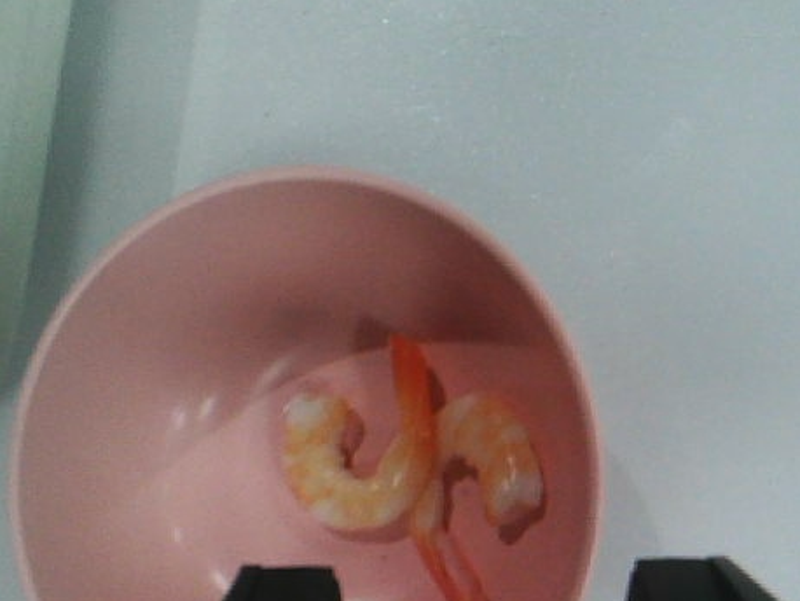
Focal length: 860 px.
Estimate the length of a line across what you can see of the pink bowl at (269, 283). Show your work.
Real span: about 13.3 cm
Edge pixels: (29, 368), (586, 574)
Apparent span = sqrt((586 - 29)^2 + (574 - 368)^2) = 594 px
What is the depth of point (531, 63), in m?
0.242
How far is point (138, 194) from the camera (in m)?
0.261
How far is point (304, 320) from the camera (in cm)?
22.8
